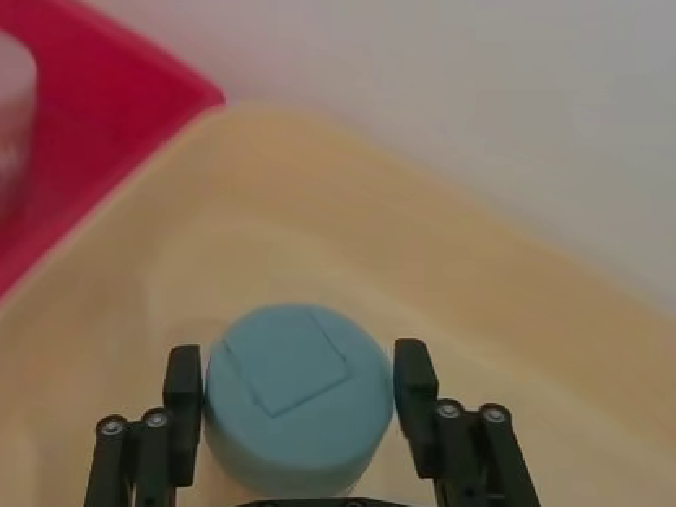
From the point at column 322, row 411, how far is the blue-lidded jar at column 293, row 402? Measure in m. Number only.
0.008
Say whether the point at column 327, row 78 sits closer to the lens than the blue-lidded jar at column 293, row 402 does. (Y/N)
N
From this vantage point, how far off is the point at column 223, row 379? Measure in m. Number only.
0.161
From the camera, how far is the point at column 460, row 153? Measure in m. Number only.
0.402
Could you estimate how far the point at column 569, row 481 is from the camera? Measure in m. Number only.
0.369
More than 0.7 m between the camera and the point at column 376, row 104? (Y/N)
N
what depth is the point at column 322, row 411 at
Measure in m. Number only.
0.160
Say the depth of the point at column 186, row 379. Measure in m. Number only.
0.157
